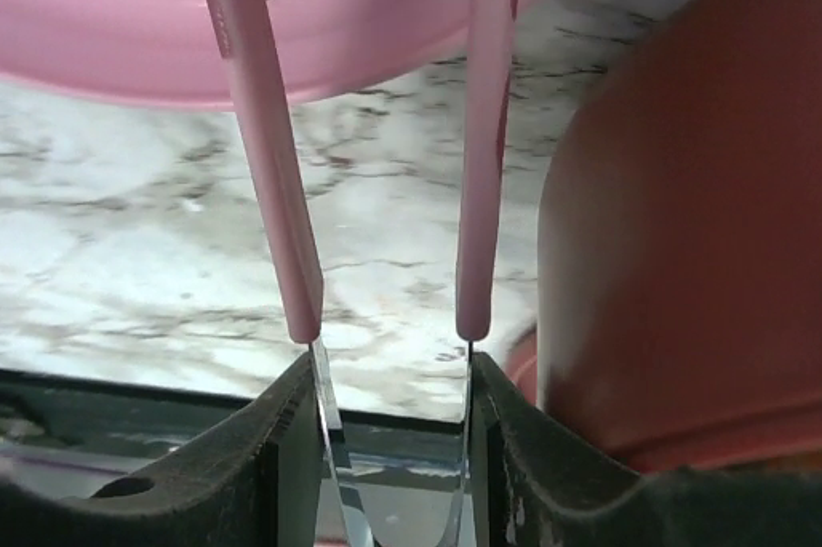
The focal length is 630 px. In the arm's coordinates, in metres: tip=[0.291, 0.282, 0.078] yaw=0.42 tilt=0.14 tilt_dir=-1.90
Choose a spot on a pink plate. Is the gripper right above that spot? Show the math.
Pink plate: pixel (87, 23)
Where the gripper would land: (426, 175)
Offset right in the picture ~ -0.069 m
Offset up in the picture ~ 0.059 m
Picture right, in the arm's axes = (cos(yaw), sin(yaw)) = (cos(0.42), sin(0.42)) = (0.913, 0.408)
Picture up, in the arm's axes = (-sin(yaw), cos(yaw)) = (-0.408, 0.913)
Move = offset right * picture right + offset up * picture up = -0.069 * (0.913, 0.408) + 0.059 * (-0.408, 0.913) = (-0.087, 0.026) m
Target = tip + move = (0.291, 0.282) + (-0.087, 0.026) = (0.204, 0.308) m
Distance to move = sqrt((-0.087)**2 + 0.026**2) = 0.091 m
Lined up (within 0.02 m)? 0.091 >= 0.02, so no
